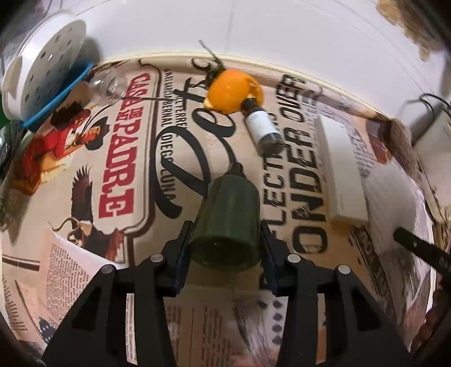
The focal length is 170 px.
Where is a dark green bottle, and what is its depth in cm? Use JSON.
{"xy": [226, 220], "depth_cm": 9.4}
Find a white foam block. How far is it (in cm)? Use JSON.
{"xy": [338, 169], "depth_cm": 16.6}
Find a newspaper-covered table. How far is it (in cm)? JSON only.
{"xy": [198, 318], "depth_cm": 9.8}
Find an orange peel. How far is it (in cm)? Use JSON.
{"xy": [232, 92], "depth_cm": 18.5}
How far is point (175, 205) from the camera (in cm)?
14.1
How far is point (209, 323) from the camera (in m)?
0.10
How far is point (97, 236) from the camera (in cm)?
11.6
